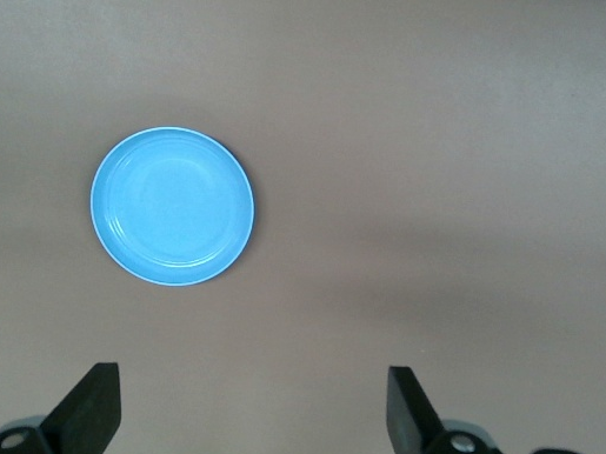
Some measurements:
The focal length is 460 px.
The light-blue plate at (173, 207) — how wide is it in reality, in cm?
Something like 20.0 centimetres.
